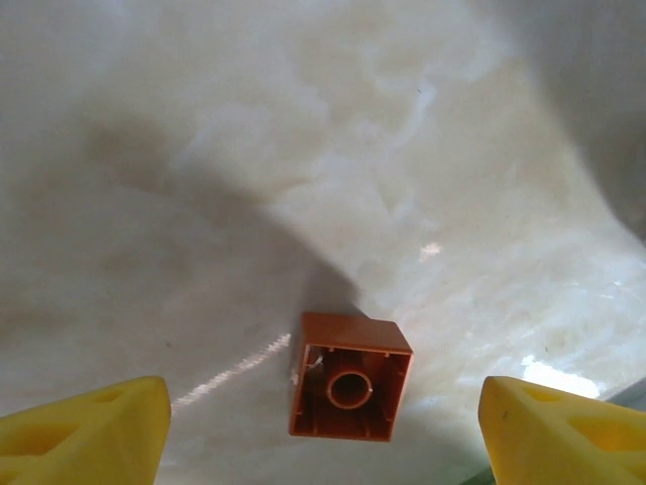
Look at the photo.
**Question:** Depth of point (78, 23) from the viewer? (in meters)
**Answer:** 0.103m

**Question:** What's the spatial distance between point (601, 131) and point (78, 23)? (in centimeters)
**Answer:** 15.5cm

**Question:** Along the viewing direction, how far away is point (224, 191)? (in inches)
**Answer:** 4.7in

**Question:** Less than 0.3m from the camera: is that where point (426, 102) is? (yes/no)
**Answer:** yes

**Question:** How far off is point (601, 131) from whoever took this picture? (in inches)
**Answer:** 4.9in

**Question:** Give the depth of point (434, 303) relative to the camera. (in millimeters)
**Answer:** 134mm

